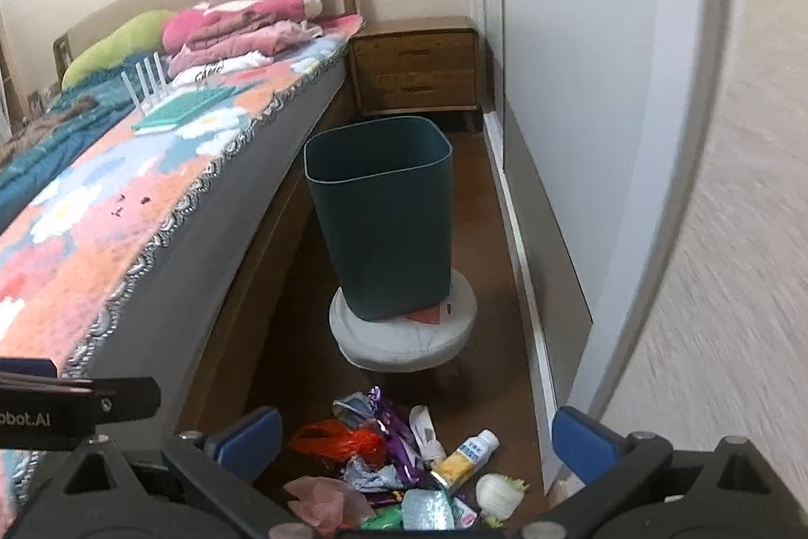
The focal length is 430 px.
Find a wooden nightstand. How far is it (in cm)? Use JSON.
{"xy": [421, 62], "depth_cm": 143.4}
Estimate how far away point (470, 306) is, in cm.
77.3
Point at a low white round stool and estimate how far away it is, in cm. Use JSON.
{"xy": [401, 343], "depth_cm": 72.2}
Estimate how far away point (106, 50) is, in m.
1.263
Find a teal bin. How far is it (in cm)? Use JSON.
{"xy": [379, 179], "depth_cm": 55.8}
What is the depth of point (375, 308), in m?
0.739
